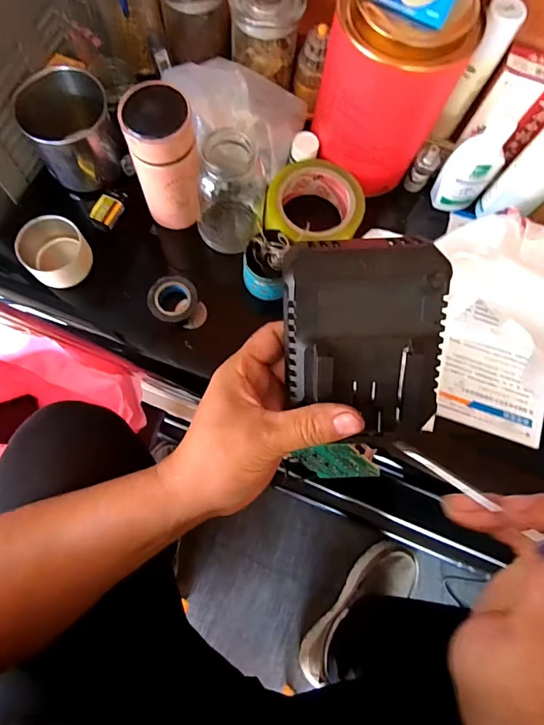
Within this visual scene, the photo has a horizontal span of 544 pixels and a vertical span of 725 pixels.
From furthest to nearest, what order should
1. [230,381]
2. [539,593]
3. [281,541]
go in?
[281,541] > [230,381] > [539,593]

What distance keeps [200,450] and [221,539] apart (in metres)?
0.60

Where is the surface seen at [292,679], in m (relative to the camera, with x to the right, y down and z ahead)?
(0.033, 0.540, 0.726)

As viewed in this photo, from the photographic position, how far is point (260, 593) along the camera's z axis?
0.76 metres

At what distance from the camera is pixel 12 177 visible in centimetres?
46.0

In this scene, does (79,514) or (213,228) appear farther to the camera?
(213,228)

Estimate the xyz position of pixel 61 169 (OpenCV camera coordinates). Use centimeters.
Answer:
(-23.6, -21.5, 45.5)

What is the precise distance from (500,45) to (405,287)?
1.098 feet

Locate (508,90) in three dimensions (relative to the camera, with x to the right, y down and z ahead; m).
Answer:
(0.228, -0.264, 0.420)

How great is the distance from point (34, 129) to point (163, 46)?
0.18 metres

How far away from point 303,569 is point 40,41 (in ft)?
2.79

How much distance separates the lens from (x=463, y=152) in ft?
1.48

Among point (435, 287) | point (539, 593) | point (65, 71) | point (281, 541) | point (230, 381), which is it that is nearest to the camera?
point (539, 593)

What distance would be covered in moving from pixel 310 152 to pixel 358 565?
26.71 inches

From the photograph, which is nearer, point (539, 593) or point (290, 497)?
point (539, 593)

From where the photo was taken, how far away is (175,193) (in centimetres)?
42.1

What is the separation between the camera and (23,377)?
0.81 metres

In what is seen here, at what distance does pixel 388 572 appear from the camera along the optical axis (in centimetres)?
72.4

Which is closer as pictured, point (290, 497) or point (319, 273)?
point (319, 273)

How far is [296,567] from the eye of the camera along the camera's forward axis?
775mm

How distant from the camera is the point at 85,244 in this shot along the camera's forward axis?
438 mm

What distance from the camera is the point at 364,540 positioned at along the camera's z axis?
0.78 metres

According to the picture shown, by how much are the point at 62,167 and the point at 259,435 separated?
1.309 ft
